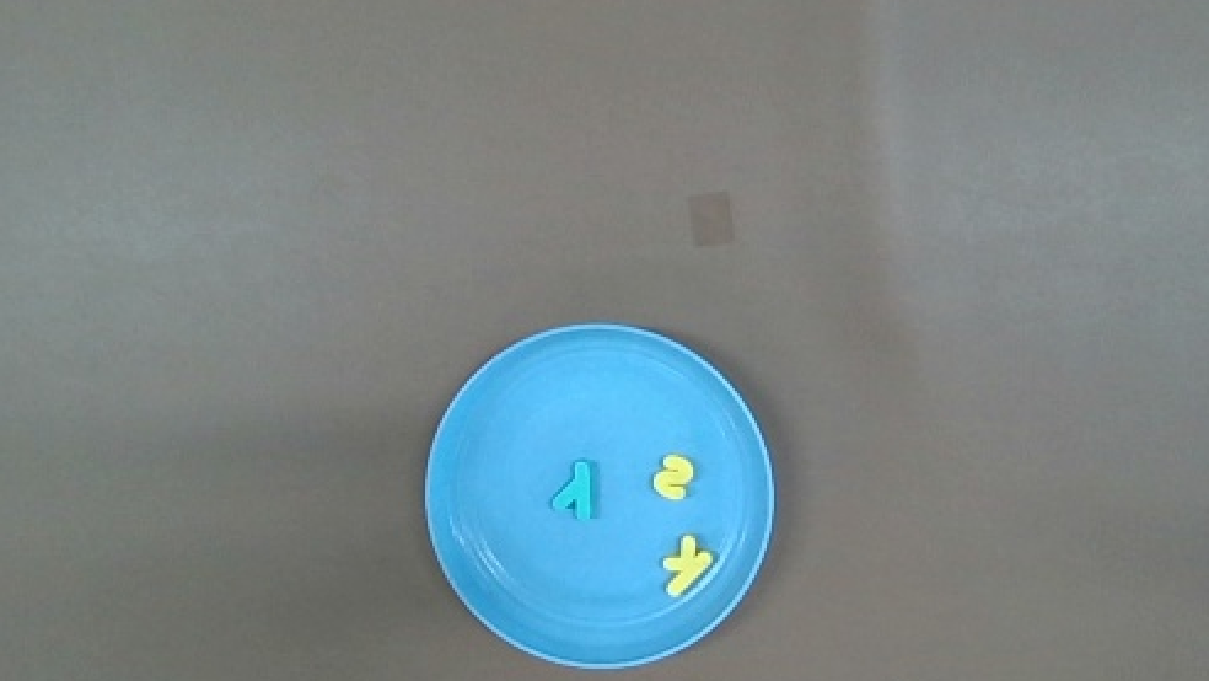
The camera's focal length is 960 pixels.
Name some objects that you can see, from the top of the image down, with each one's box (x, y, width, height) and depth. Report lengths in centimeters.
blue plate: [425, 325, 349, 344]; 55.8 cm
yellow letter: [654, 455, 41, 47]; 55.0 cm
yellow letter: [663, 536, 52, 61]; 55.4 cm

